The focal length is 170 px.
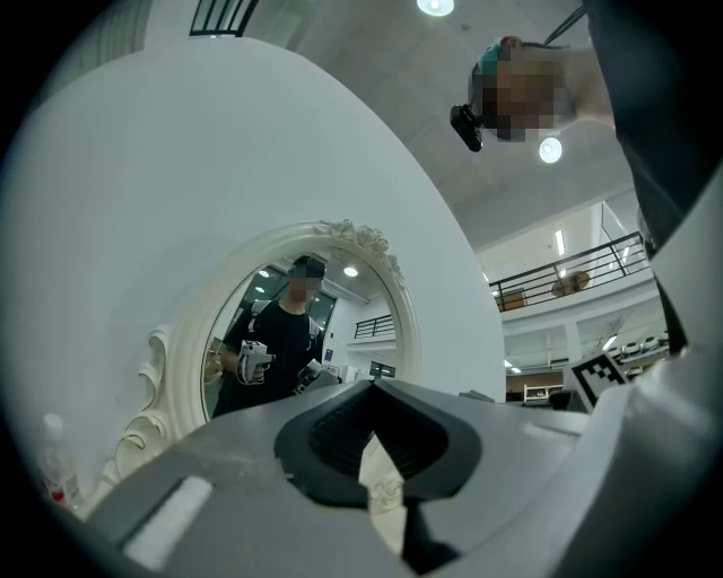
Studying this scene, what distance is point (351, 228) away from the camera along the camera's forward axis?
1.378ft

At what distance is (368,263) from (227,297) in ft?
1.120

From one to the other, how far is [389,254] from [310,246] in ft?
0.795

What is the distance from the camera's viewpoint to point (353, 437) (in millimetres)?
81

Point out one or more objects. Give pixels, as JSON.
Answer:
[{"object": "mirror", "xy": [281, 338]}]

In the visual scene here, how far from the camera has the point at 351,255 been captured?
444 millimetres

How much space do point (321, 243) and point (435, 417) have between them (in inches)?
15.08

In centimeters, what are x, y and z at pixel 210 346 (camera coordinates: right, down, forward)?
(-25.8, 8.8, 21.7)

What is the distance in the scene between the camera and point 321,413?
0.065 metres

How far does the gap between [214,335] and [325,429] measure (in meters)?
0.284

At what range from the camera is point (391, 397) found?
86mm

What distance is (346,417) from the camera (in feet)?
0.254

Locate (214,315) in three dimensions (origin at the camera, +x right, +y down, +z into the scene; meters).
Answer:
(-0.251, 0.037, 0.224)

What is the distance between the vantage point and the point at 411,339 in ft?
1.526

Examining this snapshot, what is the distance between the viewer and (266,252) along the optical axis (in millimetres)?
292
